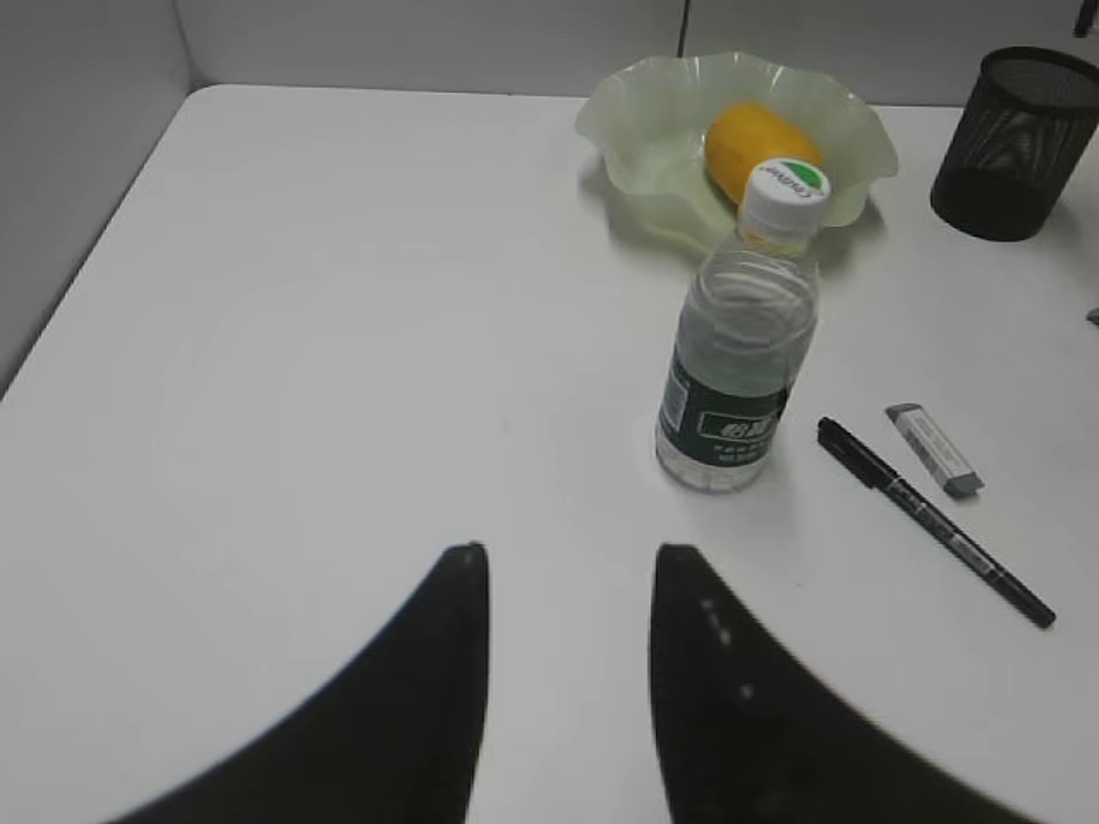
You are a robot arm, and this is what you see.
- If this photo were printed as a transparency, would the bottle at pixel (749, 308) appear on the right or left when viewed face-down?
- left
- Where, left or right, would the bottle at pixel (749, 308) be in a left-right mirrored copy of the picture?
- left
